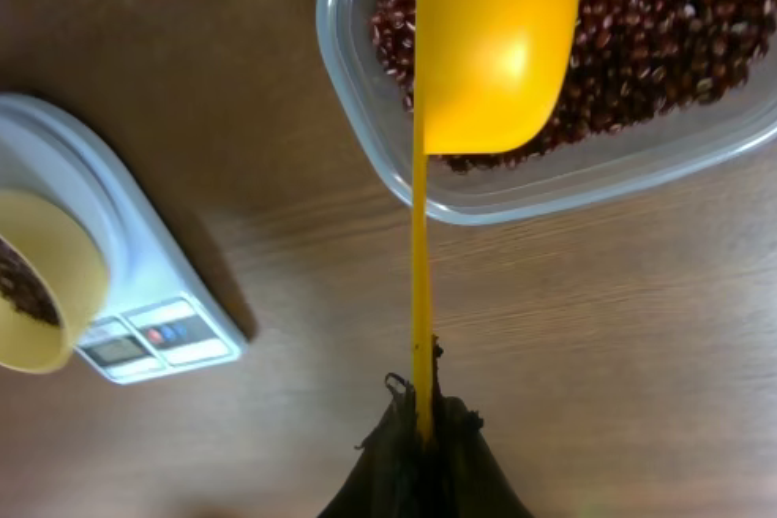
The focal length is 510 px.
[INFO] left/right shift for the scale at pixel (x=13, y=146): 251mm left
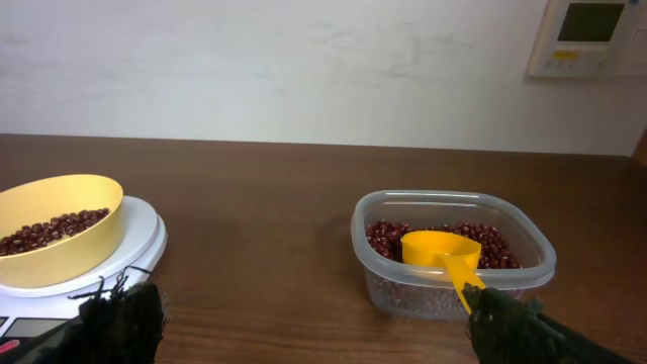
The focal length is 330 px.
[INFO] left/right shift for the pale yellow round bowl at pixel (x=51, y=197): 267mm left
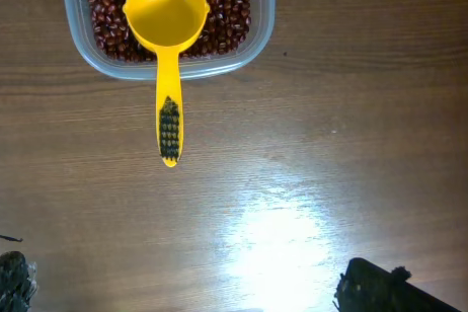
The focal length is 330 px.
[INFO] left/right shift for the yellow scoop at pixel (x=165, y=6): 21mm left
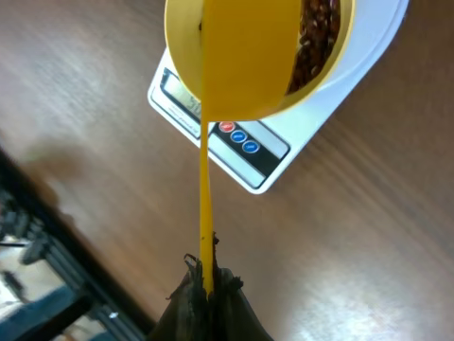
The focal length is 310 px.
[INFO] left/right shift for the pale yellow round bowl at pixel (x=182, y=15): 23mm left
